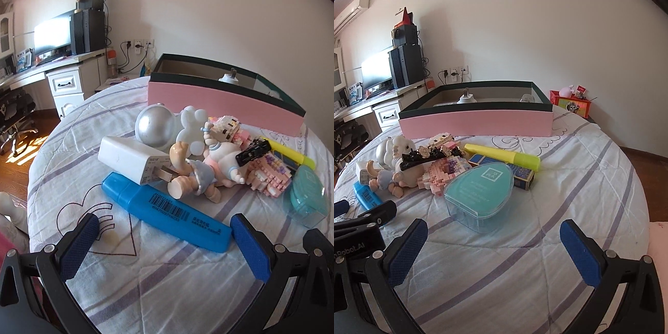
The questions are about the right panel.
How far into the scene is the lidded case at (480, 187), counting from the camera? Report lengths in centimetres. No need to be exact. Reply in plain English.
From where the picture was taken, the lidded case at (480, 187) is about 14 cm away.

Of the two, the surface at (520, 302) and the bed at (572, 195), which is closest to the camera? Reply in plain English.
Of the surface at (520, 302) and the bed at (572, 195), the lower depth value goes to the surface at (520, 302).

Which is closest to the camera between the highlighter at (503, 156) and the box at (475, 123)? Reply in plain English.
Comparing the highlighter at (503, 156) with the box at (475, 123), the nearer to the camera is the highlighter.

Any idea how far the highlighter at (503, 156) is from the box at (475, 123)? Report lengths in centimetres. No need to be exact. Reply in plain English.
The 3D distance between the highlighter at (503, 156) and the box at (475, 123) comes to 10 cm.

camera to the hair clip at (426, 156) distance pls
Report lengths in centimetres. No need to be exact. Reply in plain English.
In this image, the depth of the hair clip at (426, 156) is roughly 16 cm.

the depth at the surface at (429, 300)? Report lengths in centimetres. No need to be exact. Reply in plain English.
The z-distance from the camera to the surface at (429, 300) is 8 cm.

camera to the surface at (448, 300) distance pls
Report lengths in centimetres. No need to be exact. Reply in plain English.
The distance between the lens and the surface at (448, 300) is 8 cm.

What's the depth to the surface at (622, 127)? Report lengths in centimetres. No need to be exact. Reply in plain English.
The distance from the camera to the surface at (622, 127) comes out to 136 cm.

